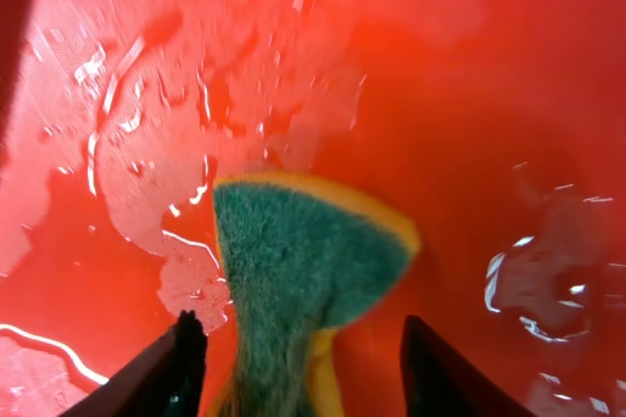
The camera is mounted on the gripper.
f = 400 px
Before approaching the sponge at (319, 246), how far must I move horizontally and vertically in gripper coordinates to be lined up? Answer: Move the gripper 5 millimeters to the right and 22 millimeters up.
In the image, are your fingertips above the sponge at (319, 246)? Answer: No.
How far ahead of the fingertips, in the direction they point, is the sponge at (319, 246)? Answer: 6 millimeters or so.
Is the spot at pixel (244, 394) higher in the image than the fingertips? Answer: No.
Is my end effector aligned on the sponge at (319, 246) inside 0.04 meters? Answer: Yes.
